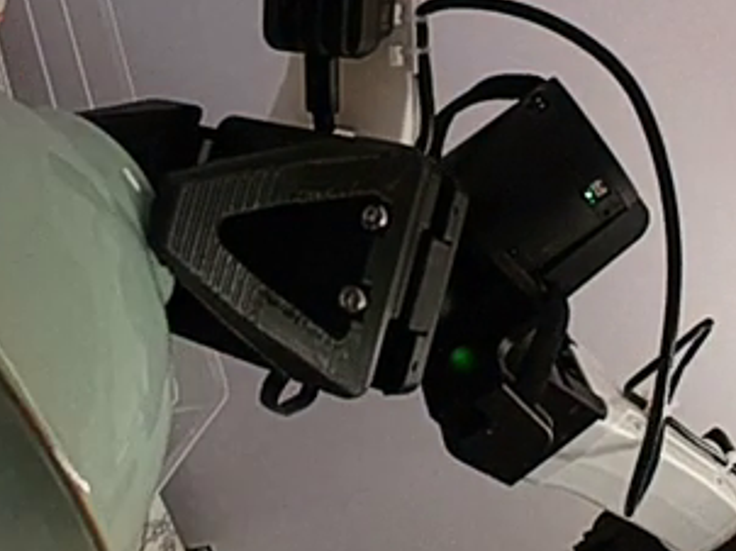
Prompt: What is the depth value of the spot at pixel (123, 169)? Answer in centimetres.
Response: roughly 15.6 cm

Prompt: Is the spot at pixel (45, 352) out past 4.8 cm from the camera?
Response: yes

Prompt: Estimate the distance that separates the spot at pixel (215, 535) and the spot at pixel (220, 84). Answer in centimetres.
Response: roughly 42.6 cm

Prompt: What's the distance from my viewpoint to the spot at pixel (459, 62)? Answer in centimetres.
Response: roughly 67.1 cm

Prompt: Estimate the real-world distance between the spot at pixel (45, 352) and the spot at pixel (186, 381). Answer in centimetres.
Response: roughly 62.0 cm

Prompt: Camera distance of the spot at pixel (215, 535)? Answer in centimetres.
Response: roughly 77.0 cm

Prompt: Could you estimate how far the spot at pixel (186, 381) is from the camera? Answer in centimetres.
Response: roughly 71.1 cm

